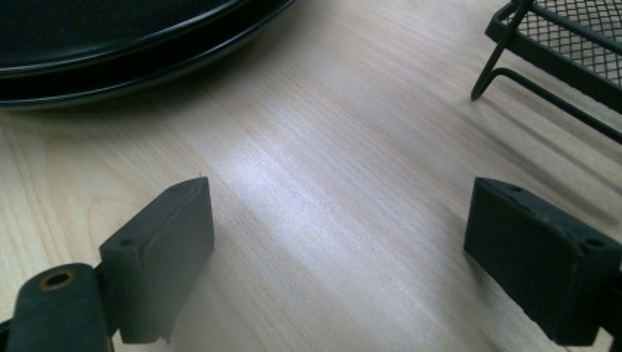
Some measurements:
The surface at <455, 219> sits 0.11 m from the camera.
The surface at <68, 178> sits 0.11 m from the camera.
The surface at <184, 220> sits 0.07 m from the camera.
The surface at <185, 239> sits 0.07 m from the camera.
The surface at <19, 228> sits 0.11 m from the camera.
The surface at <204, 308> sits 0.09 m from the camera.
